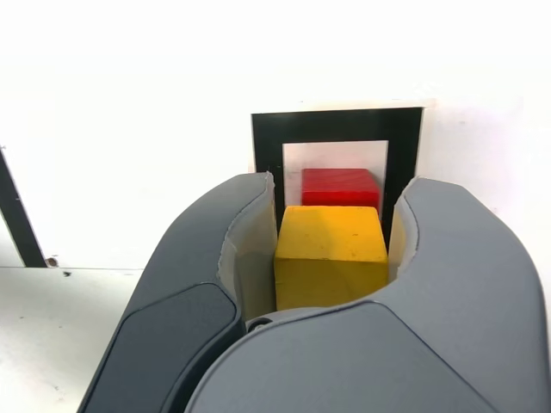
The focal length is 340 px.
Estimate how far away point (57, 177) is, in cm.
22.6
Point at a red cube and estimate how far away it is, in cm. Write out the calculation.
Pixel: (328, 187)
Endpoints: (302, 184), (379, 190)
Size in the image = √((379 - 302)² + (190 - 184)²) = 77 px
Real size ≈ 4.0 cm
Depth = focal length × real size / size in the image = 340 × 4.0 / 77 = 17.7 cm
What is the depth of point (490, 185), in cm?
20.1
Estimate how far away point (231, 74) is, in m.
0.19
